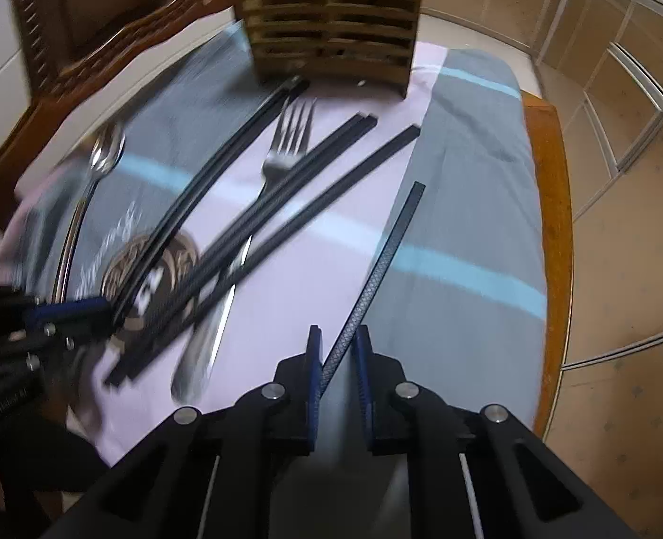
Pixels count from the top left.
am i right that the point at (495, 417) is further from camera than the point at (338, 341)
Answer yes or no. no
I'm trying to tell which is farther from the camera, the point at (298, 18) or the point at (323, 384). the point at (298, 18)
I want to know how far the point at (285, 176) is from the camera. A rough figure will do. 17 cm
Let me know the depth of the point at (323, 298). A rough figure will do. 13 cm
Need depth of the point at (386, 343) from the camera. A rough figure will do. 12 cm
Now find how far the point at (338, 341) is from the point at (285, 176). A rough figure will do. 10 cm
Please give distance of the point at (298, 18) from the point at (495, 417). A rough figure will do. 26 cm
